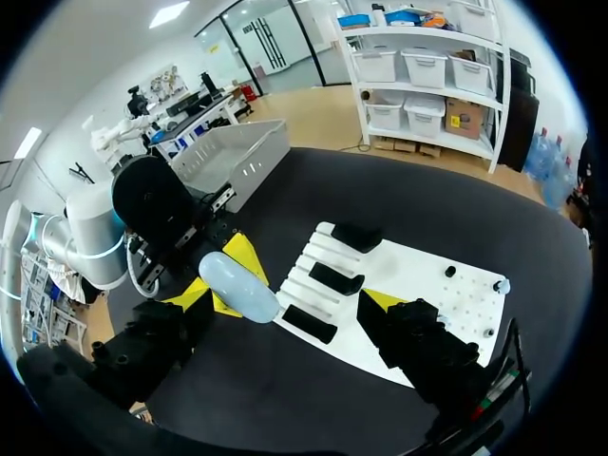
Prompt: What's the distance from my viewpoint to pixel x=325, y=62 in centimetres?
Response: 256 cm.

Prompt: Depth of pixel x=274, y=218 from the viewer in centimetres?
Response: 35 cm.

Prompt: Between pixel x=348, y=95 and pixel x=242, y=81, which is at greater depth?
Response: Pixel x=242, y=81.

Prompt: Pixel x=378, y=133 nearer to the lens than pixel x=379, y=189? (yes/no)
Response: No.

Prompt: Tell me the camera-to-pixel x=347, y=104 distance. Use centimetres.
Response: 218 cm.

